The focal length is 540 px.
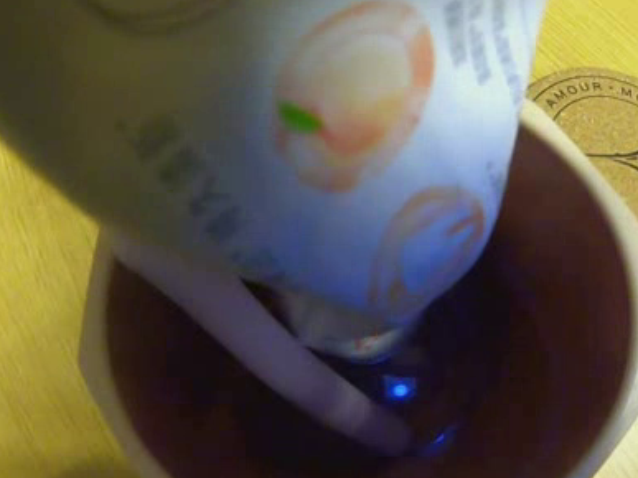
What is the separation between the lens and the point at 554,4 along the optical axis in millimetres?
198

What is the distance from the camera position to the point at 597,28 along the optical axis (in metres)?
0.192

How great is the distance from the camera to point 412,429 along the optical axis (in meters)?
0.129

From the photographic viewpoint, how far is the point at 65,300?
0.549ft

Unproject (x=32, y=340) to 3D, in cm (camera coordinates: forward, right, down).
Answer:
(16.3, -10.1, 4.0)

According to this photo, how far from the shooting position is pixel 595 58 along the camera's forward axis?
0.614 ft

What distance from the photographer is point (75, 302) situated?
0.548 feet

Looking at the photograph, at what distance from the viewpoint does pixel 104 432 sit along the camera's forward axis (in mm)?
152

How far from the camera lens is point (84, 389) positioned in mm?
157

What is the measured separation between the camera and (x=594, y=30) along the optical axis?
192mm
